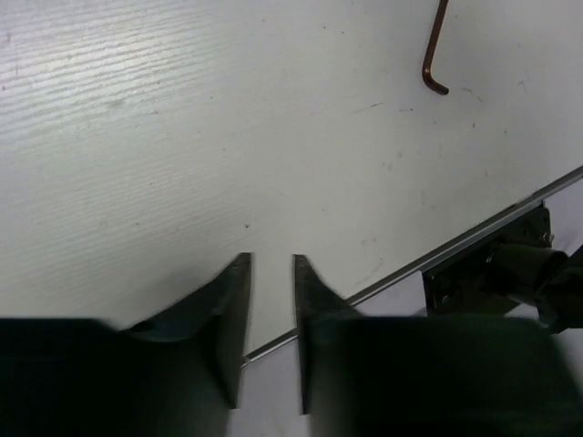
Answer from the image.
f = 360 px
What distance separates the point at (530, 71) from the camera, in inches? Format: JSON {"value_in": 15.1}
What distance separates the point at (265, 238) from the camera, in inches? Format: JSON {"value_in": 11.1}
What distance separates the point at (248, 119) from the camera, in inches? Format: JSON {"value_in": 10.2}
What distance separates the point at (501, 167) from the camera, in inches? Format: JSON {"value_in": 15.3}
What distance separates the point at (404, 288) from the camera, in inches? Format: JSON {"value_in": 13.8}
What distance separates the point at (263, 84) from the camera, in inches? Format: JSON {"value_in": 10.2}
